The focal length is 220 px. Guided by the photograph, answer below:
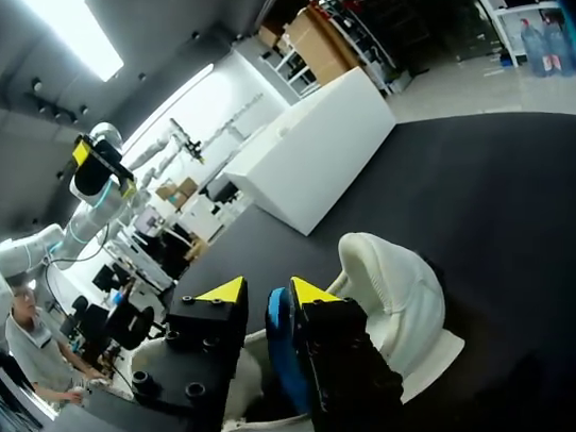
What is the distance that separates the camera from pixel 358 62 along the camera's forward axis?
2542mm

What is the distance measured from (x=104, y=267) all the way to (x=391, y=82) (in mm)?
6315

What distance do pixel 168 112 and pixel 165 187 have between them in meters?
1.614

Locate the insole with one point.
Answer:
(285, 358)

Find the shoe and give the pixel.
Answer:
(395, 288)

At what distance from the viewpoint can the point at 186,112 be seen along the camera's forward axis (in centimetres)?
390.0

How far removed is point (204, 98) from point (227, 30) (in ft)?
5.894

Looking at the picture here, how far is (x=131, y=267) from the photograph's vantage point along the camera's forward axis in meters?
1.772

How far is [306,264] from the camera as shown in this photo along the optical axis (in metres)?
0.316

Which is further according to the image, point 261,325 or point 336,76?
point 336,76

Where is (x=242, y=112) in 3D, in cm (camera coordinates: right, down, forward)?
(-82.7, -193.6, 383.9)

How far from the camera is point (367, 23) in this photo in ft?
7.324

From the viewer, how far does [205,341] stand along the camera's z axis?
66 mm

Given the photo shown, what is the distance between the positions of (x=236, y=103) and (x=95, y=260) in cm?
466.1

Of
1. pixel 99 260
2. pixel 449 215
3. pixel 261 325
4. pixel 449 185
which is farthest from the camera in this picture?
pixel 99 260

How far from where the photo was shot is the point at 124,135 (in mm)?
3538

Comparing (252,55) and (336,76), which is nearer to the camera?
(336,76)

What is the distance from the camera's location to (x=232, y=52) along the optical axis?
3874mm

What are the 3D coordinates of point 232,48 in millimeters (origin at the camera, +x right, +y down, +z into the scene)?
(-1158, -3649, 3818)
